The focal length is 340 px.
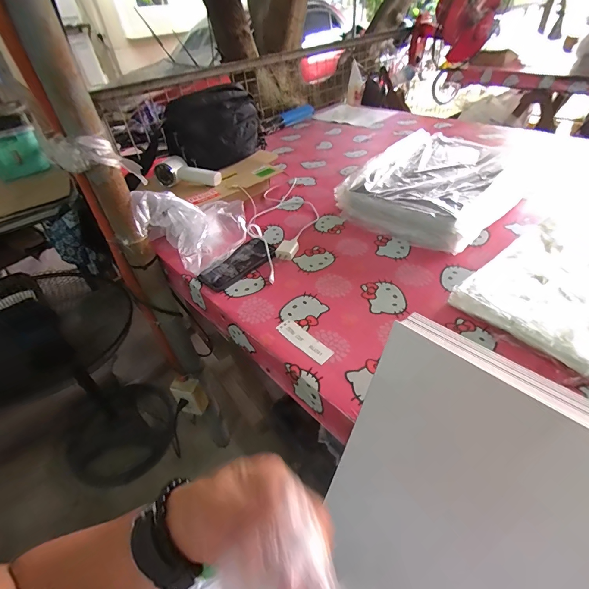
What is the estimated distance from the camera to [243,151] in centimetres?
92.8

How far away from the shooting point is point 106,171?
1.925 ft

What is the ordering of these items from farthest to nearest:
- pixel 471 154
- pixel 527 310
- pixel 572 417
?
pixel 471 154 → pixel 527 310 → pixel 572 417

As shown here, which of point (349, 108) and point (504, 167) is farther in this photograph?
point (349, 108)

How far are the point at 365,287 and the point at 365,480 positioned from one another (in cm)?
32.8

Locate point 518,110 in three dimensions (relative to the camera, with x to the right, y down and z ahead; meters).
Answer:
(1.291, -1.062, 1.940)

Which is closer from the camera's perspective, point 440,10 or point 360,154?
point 360,154

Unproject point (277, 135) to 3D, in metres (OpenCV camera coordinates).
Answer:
(-0.065, -0.610, 1.290)

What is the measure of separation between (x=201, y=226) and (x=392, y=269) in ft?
1.30

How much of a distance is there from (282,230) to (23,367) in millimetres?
1250

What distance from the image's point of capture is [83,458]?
1.38 meters

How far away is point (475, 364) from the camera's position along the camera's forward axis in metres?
0.29

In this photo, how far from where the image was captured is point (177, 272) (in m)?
0.69

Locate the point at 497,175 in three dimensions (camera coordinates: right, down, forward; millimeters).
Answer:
(434, -254, 718)

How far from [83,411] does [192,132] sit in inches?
48.83

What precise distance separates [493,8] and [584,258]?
5.229ft

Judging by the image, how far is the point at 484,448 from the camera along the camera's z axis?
0.30 m

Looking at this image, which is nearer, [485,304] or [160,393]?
[485,304]

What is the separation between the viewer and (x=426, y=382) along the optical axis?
0.33 meters

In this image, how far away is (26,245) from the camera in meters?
1.25

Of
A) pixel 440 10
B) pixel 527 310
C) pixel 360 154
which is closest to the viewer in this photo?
pixel 527 310

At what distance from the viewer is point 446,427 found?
32.0cm

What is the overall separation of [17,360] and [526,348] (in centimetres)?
166.1
